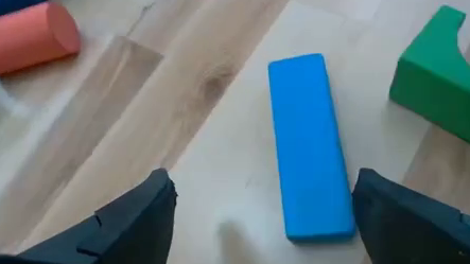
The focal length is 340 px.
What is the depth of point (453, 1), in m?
0.16
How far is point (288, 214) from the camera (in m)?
0.13
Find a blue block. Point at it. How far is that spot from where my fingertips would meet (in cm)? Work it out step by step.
Where the fingertips would meet: pixel (263, 188), depth ≈ 11.0 cm
Blue block: pixel (311, 166), depth ≈ 13.2 cm
Ahead = object depth - fingertip depth = 13.2 - 11.0 = 2.2 cm
Right of the fingertips ≈ 2.1 cm
Down from the fingertips ≈ -0.4 cm
Distance = sqrt(ahead^2 + right^2 + down^2) = sqrt(2.2^2 + 2.1^2 + (-0.4)^2) = 3.1 cm
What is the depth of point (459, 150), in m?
0.13
